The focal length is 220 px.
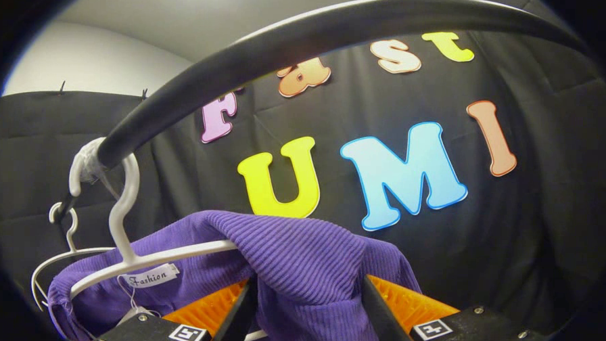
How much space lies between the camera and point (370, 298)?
0.108m

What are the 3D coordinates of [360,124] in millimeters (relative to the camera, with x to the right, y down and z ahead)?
(194, -179, 697)

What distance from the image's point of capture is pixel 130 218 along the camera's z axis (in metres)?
0.866

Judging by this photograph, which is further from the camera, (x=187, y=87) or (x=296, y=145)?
(x=296, y=145)

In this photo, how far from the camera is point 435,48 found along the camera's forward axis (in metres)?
0.646

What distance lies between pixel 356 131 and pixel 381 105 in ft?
0.472

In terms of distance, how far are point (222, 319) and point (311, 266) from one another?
0.063 metres

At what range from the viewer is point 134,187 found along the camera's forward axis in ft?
0.365

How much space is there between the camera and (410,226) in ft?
1.952

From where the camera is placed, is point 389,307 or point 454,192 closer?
point 389,307

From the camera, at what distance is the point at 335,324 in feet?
0.331

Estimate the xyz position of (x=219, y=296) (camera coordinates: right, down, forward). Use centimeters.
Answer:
(-5.2, 8.7, 10.4)

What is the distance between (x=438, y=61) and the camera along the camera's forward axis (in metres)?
0.637

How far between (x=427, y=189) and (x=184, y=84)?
27.44 inches

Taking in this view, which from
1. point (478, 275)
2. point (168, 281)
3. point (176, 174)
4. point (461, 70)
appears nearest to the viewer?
point (168, 281)

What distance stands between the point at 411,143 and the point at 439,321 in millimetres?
667

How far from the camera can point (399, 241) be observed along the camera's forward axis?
1.953ft

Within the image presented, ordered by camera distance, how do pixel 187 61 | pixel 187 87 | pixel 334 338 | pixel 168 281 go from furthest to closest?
pixel 187 61, pixel 168 281, pixel 334 338, pixel 187 87

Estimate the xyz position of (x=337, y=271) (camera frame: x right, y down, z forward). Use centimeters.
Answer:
(2.2, 7.2, 12.2)

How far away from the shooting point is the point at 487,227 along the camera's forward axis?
52.1cm

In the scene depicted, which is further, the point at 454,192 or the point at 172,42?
the point at 172,42

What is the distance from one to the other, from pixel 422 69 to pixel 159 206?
4.390 feet

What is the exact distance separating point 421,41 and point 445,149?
0.559 m
